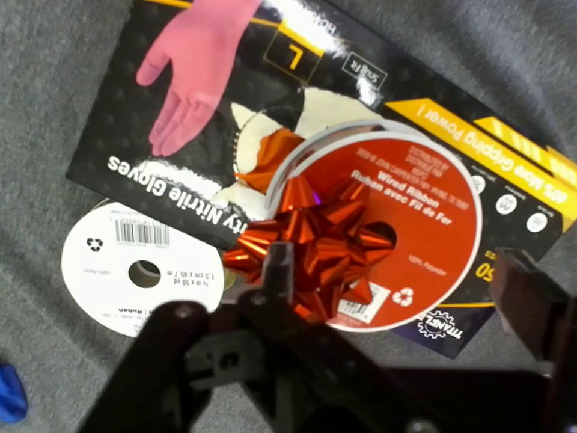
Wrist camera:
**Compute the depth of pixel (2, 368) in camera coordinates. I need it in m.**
0.329

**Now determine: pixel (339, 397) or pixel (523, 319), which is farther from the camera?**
pixel (523, 319)

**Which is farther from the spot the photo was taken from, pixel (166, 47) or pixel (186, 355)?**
pixel (166, 47)

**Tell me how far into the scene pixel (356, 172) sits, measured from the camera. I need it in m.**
0.184

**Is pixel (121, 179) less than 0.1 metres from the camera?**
no

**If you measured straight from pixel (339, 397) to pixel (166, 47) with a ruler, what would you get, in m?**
0.173

